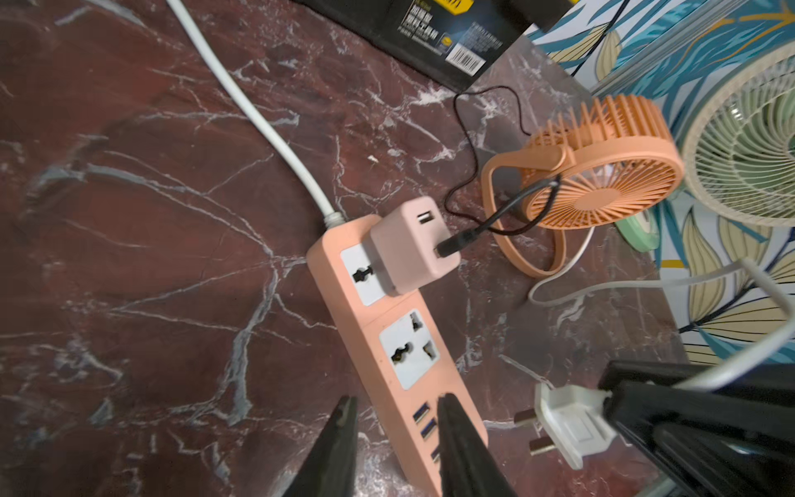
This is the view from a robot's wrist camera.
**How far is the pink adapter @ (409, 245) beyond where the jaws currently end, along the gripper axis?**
2.5 inches

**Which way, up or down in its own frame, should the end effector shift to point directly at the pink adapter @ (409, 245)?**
up

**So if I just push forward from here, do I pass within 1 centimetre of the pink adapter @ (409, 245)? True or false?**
false

